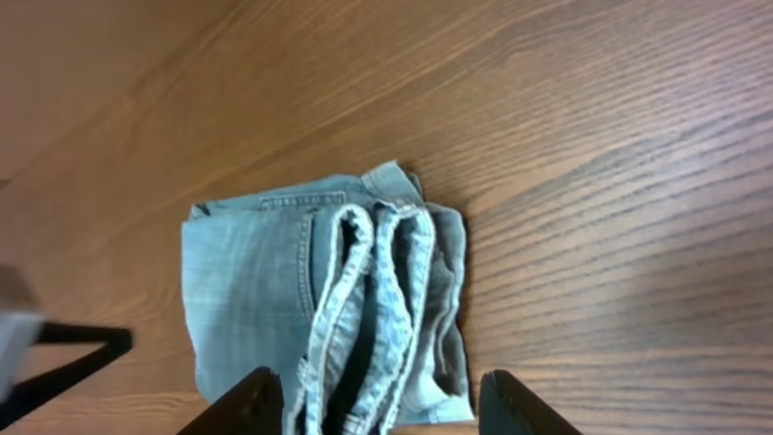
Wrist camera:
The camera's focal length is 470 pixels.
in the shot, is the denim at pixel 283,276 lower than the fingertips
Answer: no
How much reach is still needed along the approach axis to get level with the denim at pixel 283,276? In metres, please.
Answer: approx. 0.247 metres
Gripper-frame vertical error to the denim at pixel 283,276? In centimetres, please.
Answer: down: 12.1 centimetres
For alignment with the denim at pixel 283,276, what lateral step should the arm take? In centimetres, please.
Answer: left: 7.8 centimetres
